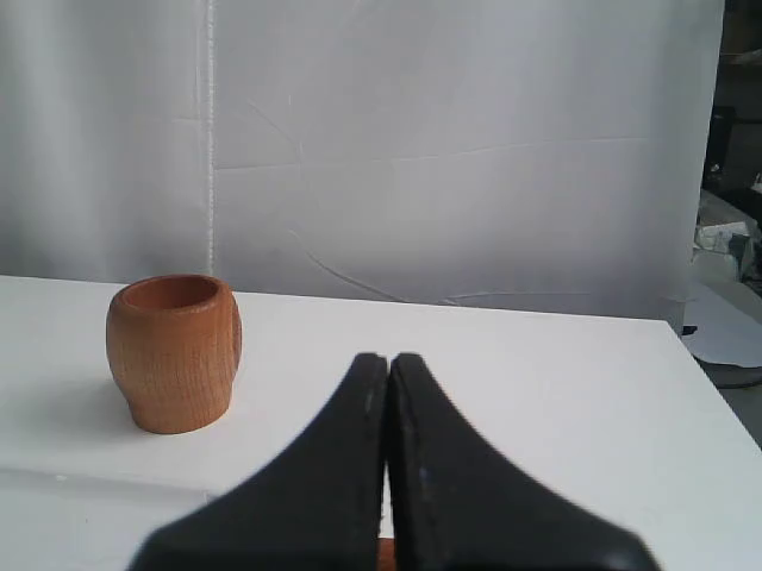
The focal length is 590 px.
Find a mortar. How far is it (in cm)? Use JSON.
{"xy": [175, 351], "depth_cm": 44.9}
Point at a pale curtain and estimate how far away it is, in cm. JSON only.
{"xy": [451, 143], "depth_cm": 76.8}
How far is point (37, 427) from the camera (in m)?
0.490
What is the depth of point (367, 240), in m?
0.830
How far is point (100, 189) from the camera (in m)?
0.824
